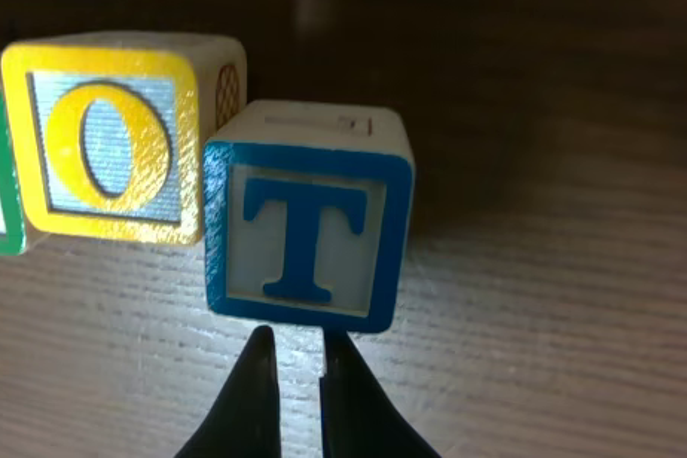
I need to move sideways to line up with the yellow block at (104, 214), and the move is 28 millimetres to the left.
